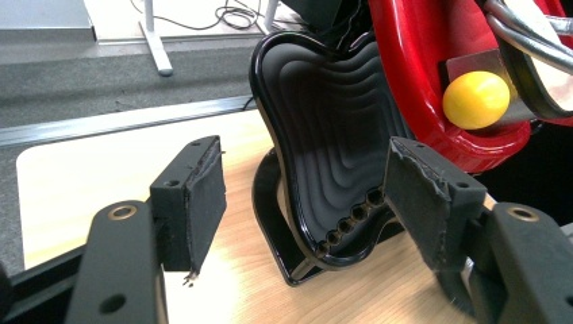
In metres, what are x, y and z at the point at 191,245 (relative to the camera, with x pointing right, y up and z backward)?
(-0.026, -0.022, -0.079)

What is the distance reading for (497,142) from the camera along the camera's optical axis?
0.608 ft

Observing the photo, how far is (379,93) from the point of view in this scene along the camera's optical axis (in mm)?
445

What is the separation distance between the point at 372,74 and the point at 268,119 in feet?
0.64

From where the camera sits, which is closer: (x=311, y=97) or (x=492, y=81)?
(x=492, y=81)

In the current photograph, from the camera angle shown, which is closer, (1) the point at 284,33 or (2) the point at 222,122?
(1) the point at 284,33

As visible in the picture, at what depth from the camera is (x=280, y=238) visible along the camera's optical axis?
1.412ft

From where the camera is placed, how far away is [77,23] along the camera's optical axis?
138.4 cm

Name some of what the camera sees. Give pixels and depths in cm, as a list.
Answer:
- yellow ball (476, 100): 15.2 cm

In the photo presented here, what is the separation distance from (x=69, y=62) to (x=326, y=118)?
4.897 ft

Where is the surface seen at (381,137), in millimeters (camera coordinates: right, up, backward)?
(142, 38, -437)

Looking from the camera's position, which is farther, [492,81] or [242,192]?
[242,192]

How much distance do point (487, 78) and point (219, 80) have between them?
1568mm

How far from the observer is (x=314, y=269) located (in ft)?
1.40

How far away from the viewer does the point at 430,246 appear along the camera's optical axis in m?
0.08

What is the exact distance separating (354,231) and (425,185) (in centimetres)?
29.5

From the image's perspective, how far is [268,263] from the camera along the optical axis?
41.8cm

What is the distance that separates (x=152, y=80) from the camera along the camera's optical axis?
144.8 centimetres
